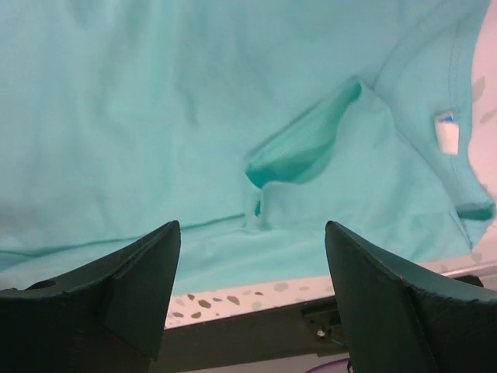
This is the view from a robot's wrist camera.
**Question:** what sideways move puts the gripper in line with the soft teal cotton t-shirt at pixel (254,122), in millimetres? A rough figure will do.
**Answer:** 1 mm right

**Question:** What advance is still needed to bring the fingertips level with the soft teal cotton t-shirt, in millimetres? A rough figure will do.
**Answer:** 116 mm

